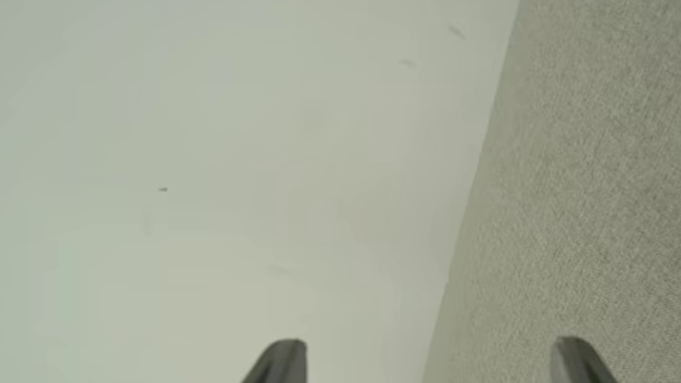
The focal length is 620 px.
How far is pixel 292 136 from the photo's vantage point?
1.925ft

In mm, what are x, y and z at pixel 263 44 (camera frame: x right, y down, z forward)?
(-62, -119, 550)

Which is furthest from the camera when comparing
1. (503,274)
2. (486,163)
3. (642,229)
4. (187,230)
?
(187,230)

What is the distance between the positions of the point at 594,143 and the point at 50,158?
522mm

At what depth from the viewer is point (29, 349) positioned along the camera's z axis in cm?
70.8

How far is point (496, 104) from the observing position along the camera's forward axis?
37.0 centimetres

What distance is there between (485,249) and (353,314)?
373 mm

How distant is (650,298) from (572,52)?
0.393 ft

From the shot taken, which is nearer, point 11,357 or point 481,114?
point 481,114

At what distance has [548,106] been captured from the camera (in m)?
0.27

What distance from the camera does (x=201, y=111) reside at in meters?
0.58

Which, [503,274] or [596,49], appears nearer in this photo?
[596,49]

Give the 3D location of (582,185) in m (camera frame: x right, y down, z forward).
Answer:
(0.088, -0.003, 0.218)

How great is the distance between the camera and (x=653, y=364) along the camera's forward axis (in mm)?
160

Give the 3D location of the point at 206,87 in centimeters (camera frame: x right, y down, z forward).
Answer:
(-11.1, -8.6, 56.7)

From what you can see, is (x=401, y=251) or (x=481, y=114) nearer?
(x=481, y=114)

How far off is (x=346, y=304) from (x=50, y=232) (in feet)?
0.96

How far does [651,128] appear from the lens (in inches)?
7.11

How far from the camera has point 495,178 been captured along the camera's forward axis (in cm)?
33.0

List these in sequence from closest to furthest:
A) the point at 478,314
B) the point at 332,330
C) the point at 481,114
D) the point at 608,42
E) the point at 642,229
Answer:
the point at 642,229
the point at 608,42
the point at 478,314
the point at 481,114
the point at 332,330

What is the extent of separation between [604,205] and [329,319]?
0.51 m

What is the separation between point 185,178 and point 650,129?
489 millimetres

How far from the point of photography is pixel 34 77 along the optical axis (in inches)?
22.47
